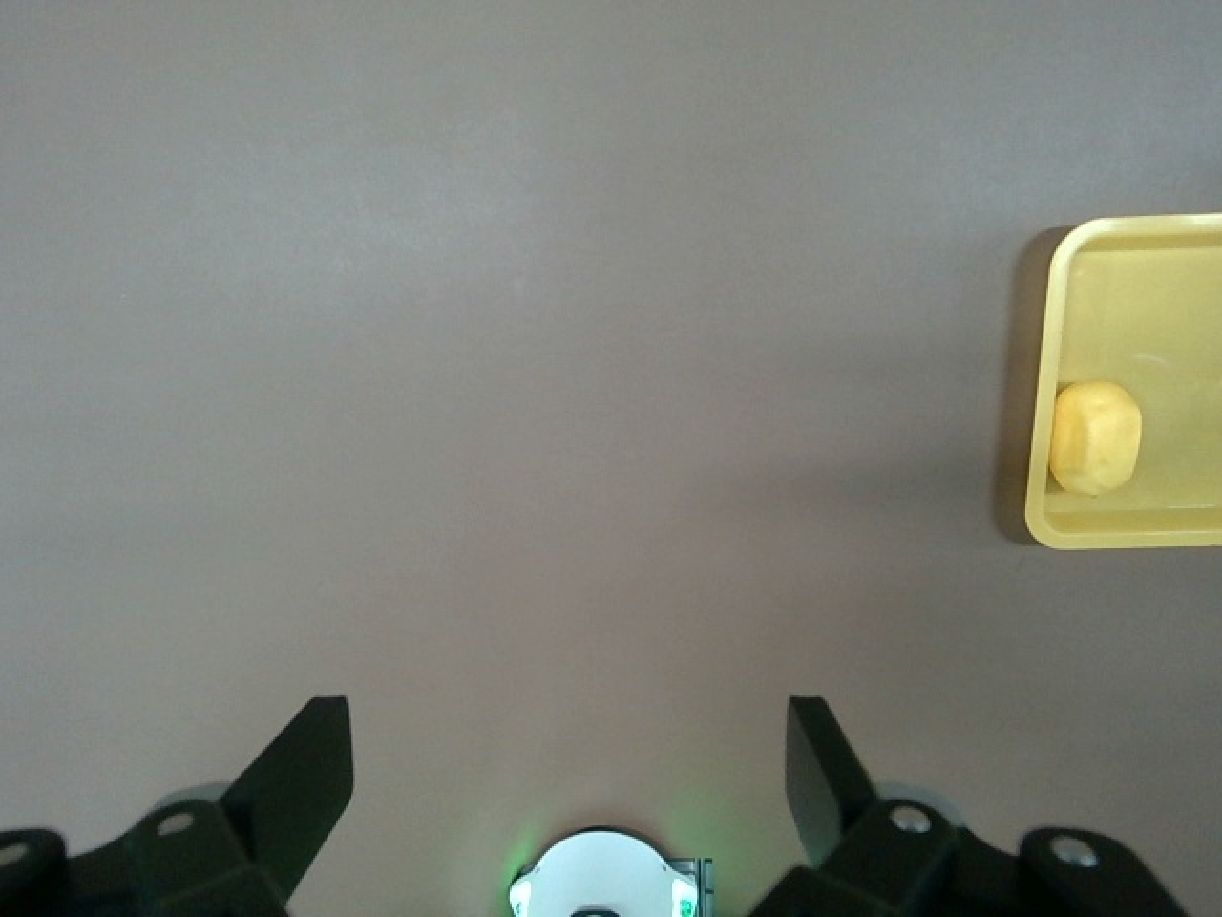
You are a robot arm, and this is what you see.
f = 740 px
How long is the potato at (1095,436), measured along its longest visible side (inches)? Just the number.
3.6
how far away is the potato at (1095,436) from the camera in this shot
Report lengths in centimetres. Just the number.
57.2
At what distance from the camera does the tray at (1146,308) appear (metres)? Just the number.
0.587
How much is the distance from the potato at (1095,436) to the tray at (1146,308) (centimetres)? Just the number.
11.7
